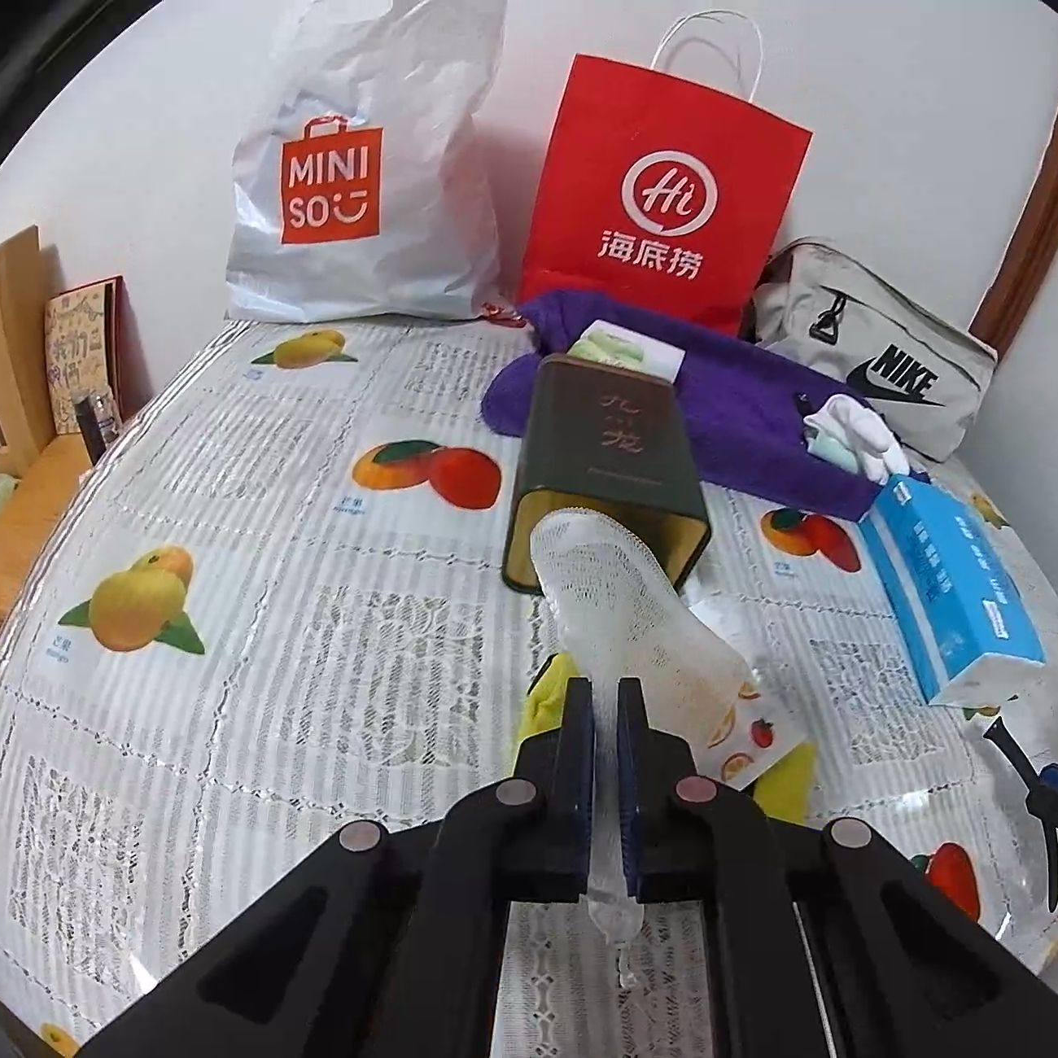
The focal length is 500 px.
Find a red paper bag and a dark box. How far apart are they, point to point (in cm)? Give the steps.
Red paper bag: at (664, 192), depth ≈ 35.3 cm
Dark box: at (605, 442), depth ≈ 21.0 cm
Difference in the image plane ≈ 28.5 cm
Depth difference = 35.3 − 21.0 = 14.3 cm
Total distance = √(difference in the image plane² + depth difference²) = √(28.5² + 14.3²) = 31.9 cm
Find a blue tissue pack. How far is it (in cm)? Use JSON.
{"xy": [963, 618], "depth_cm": 22.6}
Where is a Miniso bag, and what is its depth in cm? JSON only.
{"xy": [361, 189], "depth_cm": 25.1}
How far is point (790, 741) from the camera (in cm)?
15.8
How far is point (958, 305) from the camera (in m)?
0.573
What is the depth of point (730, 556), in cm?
28.2
